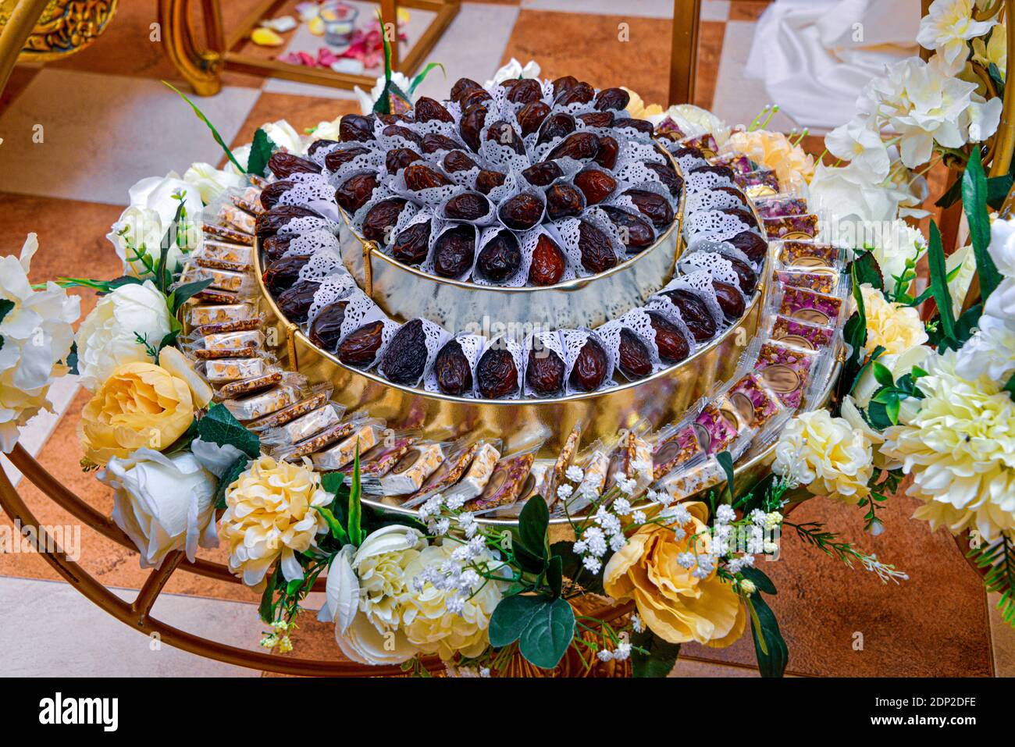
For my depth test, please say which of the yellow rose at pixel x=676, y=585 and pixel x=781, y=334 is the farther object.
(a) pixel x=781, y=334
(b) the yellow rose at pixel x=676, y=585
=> a
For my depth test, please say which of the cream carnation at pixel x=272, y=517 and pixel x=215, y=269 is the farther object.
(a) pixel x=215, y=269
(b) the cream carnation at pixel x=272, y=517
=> a
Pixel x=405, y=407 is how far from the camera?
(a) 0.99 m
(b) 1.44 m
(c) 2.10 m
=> a
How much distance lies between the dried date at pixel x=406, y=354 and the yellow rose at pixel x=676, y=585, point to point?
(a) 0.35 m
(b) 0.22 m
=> b
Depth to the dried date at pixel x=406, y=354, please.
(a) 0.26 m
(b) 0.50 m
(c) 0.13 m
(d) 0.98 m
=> d
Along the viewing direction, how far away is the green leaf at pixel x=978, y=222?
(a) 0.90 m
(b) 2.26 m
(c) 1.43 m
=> a
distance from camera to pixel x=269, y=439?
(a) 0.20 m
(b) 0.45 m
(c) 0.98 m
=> c
